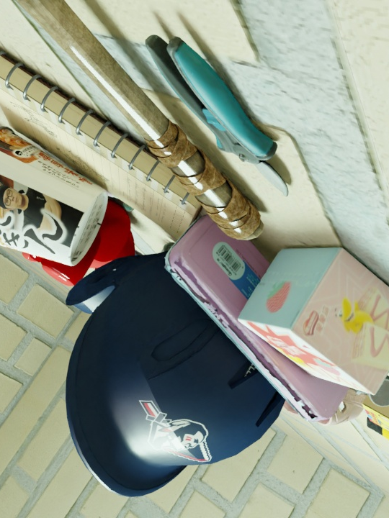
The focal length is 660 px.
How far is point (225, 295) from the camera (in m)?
0.583
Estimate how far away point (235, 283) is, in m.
0.850
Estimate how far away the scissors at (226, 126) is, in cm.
40.7
